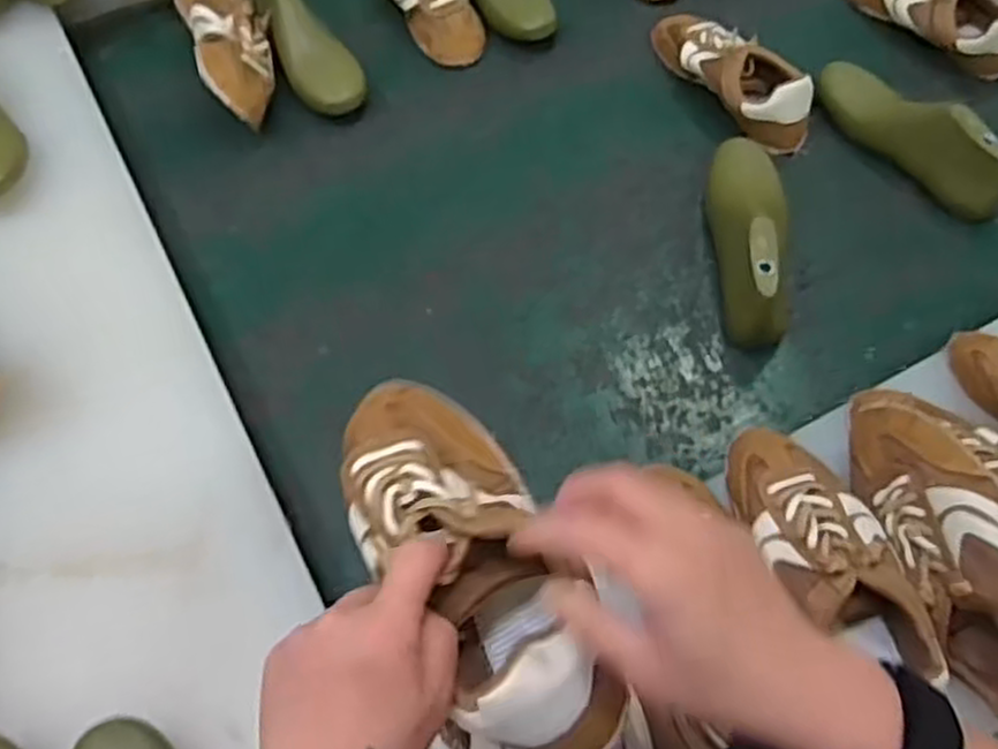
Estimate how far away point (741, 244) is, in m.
0.769
